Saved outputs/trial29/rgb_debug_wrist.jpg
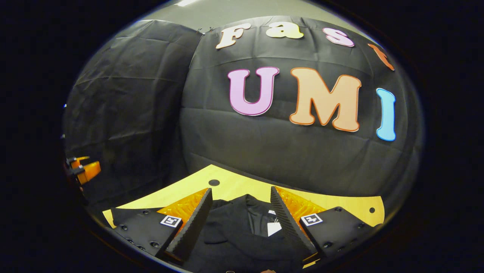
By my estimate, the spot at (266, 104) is 0.565 m from the camera.
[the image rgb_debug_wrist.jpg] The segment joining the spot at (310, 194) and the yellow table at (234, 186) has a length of 0.377 m.
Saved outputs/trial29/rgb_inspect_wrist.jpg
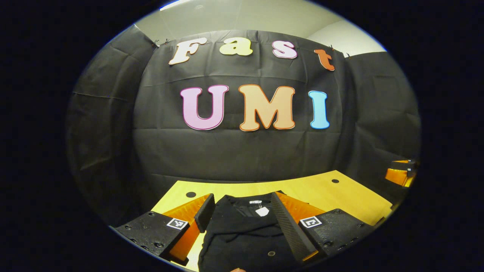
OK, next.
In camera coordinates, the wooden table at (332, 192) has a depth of 0.444 m.
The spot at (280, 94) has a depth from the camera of 0.645 m.
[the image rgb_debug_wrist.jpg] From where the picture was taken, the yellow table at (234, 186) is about 0.549 m away.
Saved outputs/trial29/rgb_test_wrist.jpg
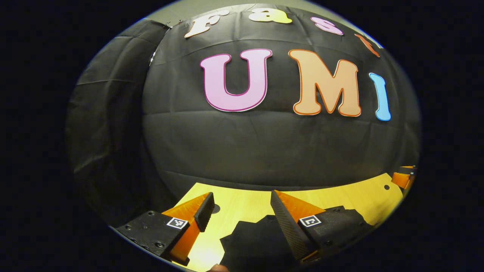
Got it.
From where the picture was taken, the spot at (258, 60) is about 0.359 m away.
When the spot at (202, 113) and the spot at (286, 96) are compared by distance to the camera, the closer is the spot at (286, 96).
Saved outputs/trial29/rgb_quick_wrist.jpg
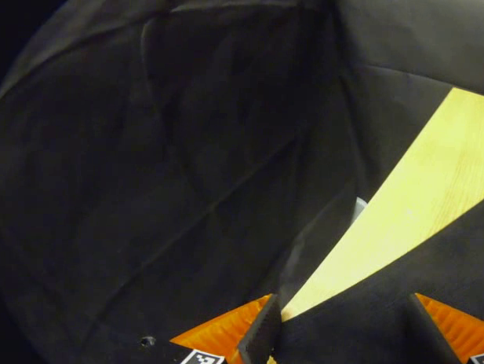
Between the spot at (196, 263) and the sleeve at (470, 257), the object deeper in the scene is the spot at (196, 263).
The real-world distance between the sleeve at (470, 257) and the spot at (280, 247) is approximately 0.581 m.
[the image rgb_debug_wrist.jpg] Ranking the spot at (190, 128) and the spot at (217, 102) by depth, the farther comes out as the spot at (190, 128).
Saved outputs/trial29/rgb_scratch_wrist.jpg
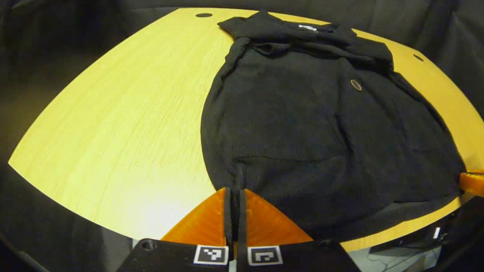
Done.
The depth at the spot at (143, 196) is 0.138 m.
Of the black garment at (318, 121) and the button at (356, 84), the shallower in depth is the black garment.
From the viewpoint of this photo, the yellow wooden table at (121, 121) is 0.183 m away.
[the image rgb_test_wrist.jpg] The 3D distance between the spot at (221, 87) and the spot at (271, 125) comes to 0.253 m.
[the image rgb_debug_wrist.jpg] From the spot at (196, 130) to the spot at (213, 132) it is 0.168 m.
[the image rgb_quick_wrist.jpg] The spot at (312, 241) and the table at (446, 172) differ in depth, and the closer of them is the table at (446, 172).
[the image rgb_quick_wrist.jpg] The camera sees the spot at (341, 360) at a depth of 0.091 m.
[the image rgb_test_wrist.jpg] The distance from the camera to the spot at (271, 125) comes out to 0.408 m.
